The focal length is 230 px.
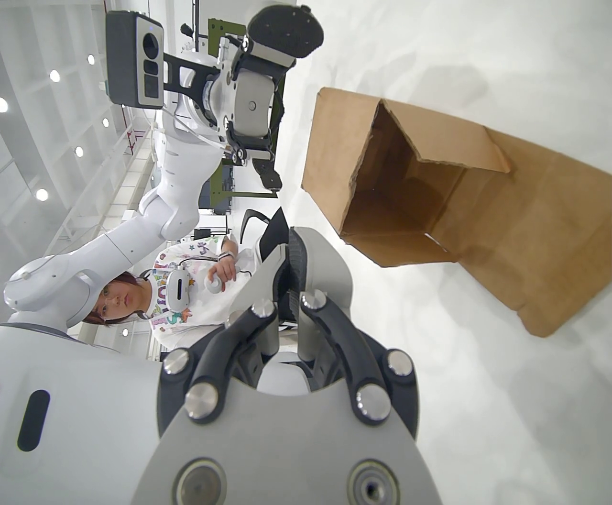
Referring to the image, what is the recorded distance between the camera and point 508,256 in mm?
127

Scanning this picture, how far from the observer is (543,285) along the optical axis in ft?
0.362

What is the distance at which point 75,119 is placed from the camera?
12.754ft

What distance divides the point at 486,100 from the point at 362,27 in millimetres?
187

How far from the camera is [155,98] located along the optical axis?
187 mm

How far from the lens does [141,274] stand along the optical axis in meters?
0.826

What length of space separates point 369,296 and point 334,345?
20.6cm

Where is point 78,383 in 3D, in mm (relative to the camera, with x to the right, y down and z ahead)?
(-317, 202, 288)

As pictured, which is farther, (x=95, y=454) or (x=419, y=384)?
(x=95, y=454)

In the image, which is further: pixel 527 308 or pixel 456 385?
pixel 456 385

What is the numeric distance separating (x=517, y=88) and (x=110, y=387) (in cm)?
55.3

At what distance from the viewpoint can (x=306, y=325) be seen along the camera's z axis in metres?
0.084

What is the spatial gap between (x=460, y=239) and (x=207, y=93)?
277 mm

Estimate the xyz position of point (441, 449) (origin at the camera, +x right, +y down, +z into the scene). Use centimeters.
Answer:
(11.6, 17.6, 17.5)

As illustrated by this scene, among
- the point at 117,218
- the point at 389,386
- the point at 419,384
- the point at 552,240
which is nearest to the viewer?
the point at 389,386

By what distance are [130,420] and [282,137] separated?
60.3 centimetres

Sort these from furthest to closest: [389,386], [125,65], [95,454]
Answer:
[95,454]
[125,65]
[389,386]

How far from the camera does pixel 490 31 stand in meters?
0.123

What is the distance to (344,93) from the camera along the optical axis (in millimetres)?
140

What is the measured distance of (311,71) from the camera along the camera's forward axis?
0.371 meters

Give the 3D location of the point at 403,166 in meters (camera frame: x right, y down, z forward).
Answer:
(0.088, -0.065, 0.198)

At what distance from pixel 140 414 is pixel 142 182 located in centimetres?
584.6

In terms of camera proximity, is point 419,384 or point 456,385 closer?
point 456,385
